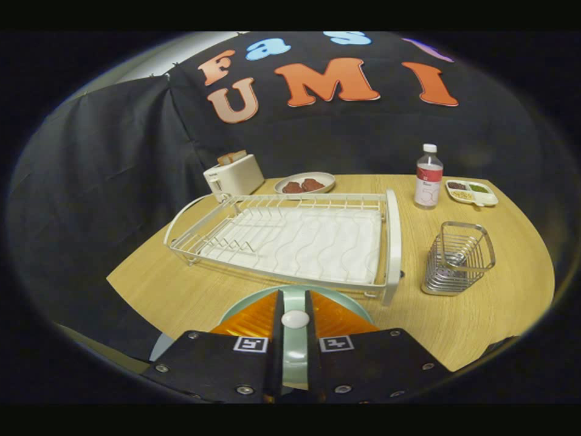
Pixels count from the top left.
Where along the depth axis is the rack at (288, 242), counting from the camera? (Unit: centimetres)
39.9
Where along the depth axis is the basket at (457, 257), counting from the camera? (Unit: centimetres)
23.8
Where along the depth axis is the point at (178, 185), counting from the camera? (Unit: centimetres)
96.1
